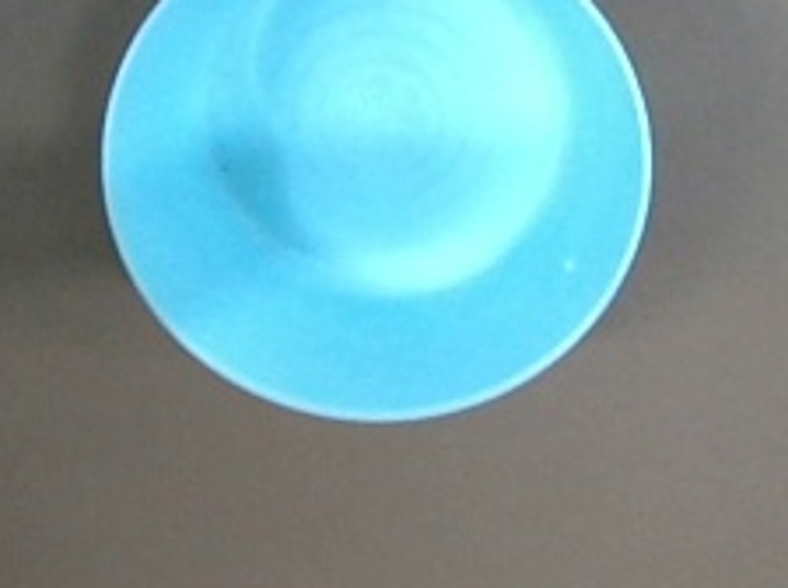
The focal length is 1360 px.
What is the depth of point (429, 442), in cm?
37.2
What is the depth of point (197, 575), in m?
0.385
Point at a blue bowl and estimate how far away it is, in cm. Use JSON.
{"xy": [379, 120], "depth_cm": 34.1}
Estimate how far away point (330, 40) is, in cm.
33.5
